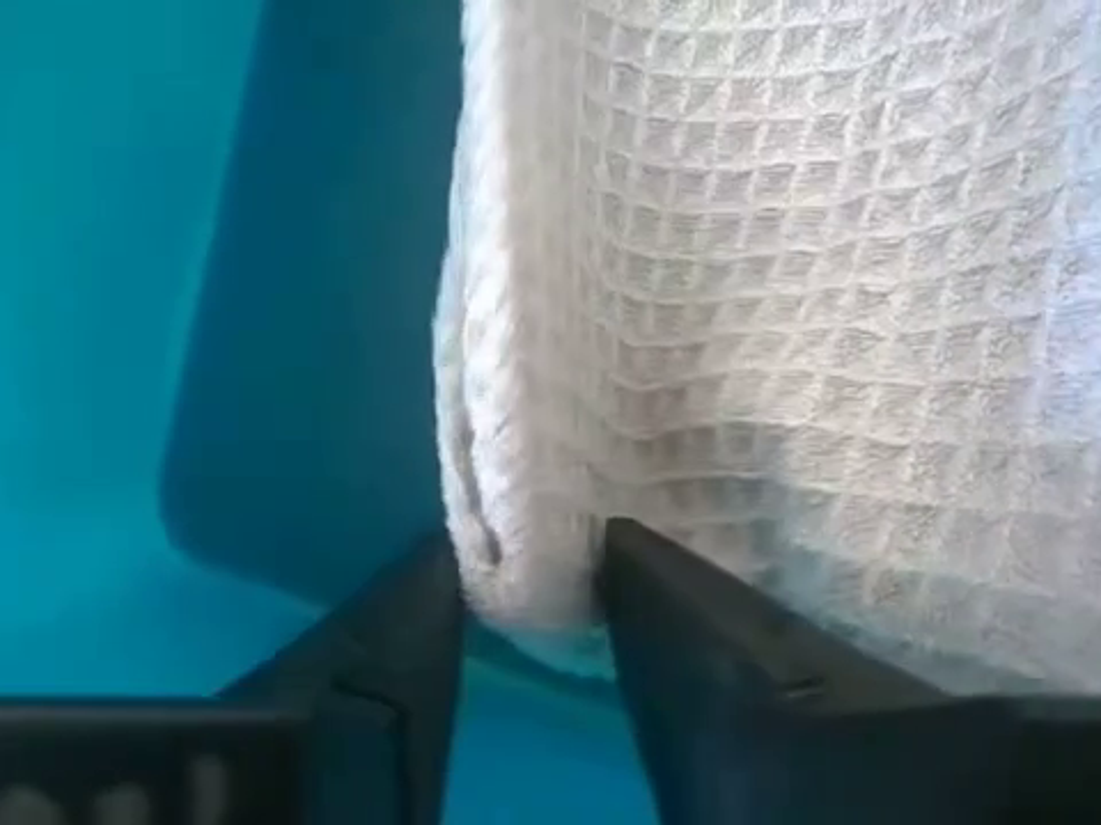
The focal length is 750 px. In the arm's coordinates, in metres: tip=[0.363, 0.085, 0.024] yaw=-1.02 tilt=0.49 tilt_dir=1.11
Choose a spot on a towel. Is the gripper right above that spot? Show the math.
Towel: pixel (526, 562)
Spot straight below the gripper: (540, 543)
Offset right in the picture ≈ 0.001 m
Offset up in the picture ≈ -0.001 m
Picture right, in the arm's axes = (cos(yaw), sin(yaw)) = (cos(-1.02), sin(-1.02)) = (0.523, -0.852)
Picture up, in the arm's axes = (-sin(yaw), cos(yaw)) = (0.852, 0.523)
Move = offset right × picture right + offset up × picture up = 0.001 × (0.523, -0.852) + (-0.001) × (0.852, 0.523) = (0.000, -0.001) m
New position = tip + move = (0.363, 0.085) + (0.000, -0.001) = (0.363, 0.084) m
Distance to move = √(0.000² + (-0.001)²) = 0.001 m
Lined up (within 0.02 m)? 0.001 < 0.02, so yes
